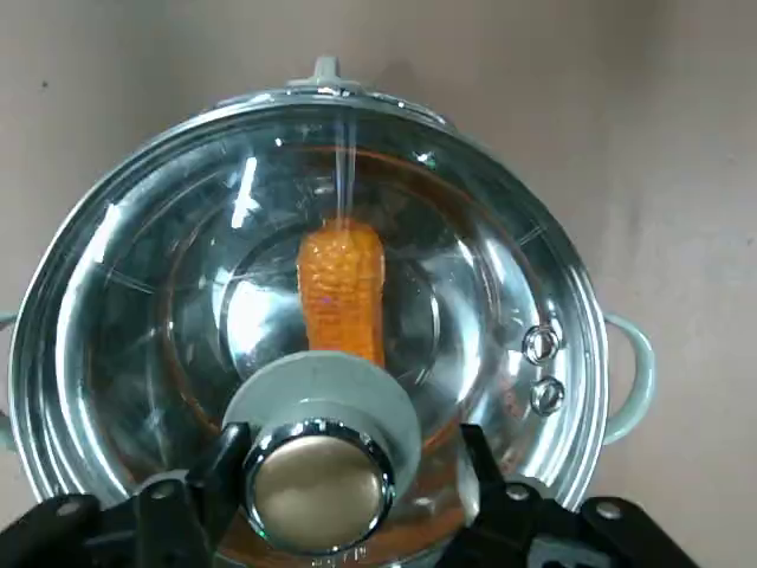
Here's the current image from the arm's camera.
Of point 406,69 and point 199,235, point 199,235 is higher.
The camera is 31 cm above the table.
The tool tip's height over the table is 17 cm.
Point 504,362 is 10 cm above the table.
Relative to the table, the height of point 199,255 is 7 cm.
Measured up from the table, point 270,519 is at 20 cm.
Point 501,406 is 10 cm above the table.
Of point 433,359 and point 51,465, point 51,465 is higher.
